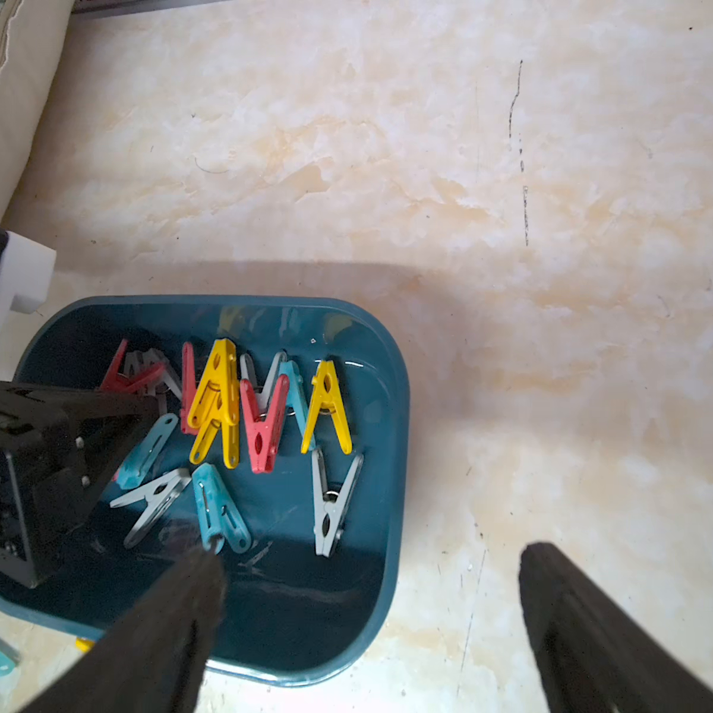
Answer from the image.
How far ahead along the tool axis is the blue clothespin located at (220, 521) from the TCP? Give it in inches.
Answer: around 4.3 in
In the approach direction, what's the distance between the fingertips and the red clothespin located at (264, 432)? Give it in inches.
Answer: around 5.2 in
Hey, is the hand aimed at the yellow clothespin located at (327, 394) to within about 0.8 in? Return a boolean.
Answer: false
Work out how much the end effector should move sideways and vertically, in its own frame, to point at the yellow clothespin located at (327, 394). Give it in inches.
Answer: left 0.9 in and down 1.8 in
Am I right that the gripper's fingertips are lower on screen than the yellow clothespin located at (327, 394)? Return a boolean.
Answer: true
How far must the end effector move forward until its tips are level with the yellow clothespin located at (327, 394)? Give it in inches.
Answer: around 5.9 in
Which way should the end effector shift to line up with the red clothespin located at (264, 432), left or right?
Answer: left
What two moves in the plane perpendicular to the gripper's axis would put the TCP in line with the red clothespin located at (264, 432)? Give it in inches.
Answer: left 2.4 in and down 2.3 in
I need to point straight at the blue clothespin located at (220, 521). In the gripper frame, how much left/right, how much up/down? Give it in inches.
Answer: left 3.4 in and down 4.1 in
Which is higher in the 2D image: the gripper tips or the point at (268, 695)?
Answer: the gripper tips
